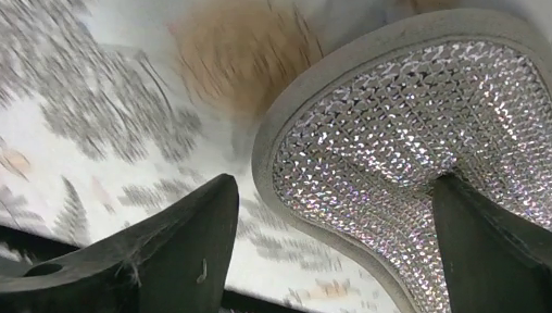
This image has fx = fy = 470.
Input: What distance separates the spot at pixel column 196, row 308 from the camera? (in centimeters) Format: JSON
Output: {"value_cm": 11.3}
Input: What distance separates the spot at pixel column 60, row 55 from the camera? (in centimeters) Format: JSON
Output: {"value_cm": 14.0}
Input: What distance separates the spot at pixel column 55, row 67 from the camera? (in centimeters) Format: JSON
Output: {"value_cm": 14.2}
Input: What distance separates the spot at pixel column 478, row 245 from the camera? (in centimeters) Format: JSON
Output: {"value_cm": 9.8}
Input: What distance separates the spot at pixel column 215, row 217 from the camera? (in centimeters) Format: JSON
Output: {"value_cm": 12.8}
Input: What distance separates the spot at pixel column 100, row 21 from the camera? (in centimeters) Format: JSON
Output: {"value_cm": 13.0}
